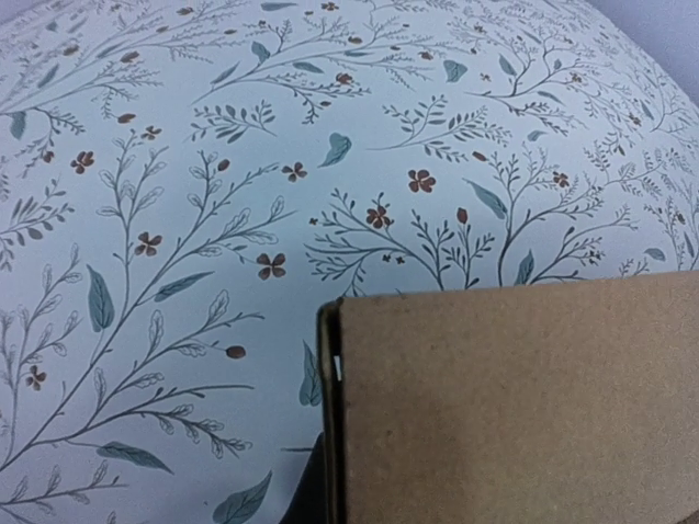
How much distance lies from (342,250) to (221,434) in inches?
3.86

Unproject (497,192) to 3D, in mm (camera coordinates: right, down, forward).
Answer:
(87, -40, 204)

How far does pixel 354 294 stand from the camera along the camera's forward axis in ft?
0.55

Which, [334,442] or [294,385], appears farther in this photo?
[294,385]

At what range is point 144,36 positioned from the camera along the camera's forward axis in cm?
23.2

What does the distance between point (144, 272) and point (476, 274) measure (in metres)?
0.16

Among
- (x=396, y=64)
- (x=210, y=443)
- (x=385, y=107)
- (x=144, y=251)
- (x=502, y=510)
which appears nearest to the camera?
(x=502, y=510)

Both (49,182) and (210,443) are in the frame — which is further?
(49,182)

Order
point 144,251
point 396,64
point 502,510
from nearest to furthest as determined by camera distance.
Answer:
point 502,510, point 144,251, point 396,64

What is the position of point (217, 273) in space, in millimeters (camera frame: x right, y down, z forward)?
(-59, 5, 161)

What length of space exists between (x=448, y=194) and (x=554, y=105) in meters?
0.16

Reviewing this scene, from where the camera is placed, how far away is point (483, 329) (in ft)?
0.19

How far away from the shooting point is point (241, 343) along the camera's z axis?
0.15 meters

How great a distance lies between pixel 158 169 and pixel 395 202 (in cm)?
12.9

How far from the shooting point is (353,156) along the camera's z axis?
7.88 inches

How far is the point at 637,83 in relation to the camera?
324mm

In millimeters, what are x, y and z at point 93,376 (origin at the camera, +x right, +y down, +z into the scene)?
(-112, 51, 132)

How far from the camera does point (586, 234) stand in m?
0.20

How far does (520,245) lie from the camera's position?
0.626 feet

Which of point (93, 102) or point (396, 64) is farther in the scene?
point (396, 64)

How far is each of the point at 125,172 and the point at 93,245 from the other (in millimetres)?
46

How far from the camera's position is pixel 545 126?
24.1 centimetres

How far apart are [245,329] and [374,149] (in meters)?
0.12
